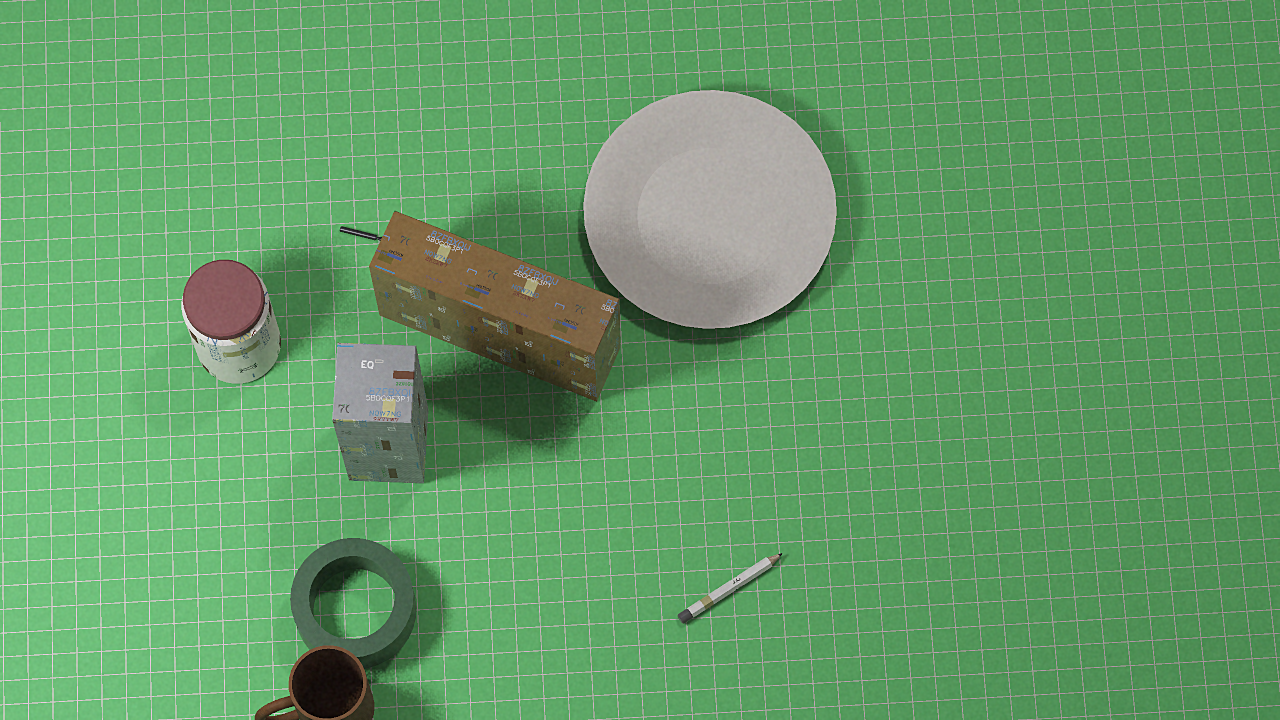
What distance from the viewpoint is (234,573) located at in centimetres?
342.0

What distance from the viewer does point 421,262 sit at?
3.358 meters

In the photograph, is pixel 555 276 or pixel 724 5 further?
pixel 724 5

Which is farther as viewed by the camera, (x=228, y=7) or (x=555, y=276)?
(x=228, y=7)

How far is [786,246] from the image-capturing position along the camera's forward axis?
3505 millimetres

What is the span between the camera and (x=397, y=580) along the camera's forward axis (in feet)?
11.052

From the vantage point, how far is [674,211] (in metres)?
3.519

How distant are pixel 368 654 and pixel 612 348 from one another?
355mm

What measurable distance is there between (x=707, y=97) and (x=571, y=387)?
1.006 ft

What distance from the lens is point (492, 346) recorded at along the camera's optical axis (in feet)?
11.276

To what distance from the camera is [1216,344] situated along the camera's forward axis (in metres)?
3.484

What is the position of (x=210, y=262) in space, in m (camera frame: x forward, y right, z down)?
(3.362, -0.381, -0.086)

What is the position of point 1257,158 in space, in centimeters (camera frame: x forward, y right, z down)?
(353.8, 57.6, -18.8)

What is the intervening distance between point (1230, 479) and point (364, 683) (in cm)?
81.0

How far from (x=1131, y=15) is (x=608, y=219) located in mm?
536

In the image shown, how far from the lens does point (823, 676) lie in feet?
11.126
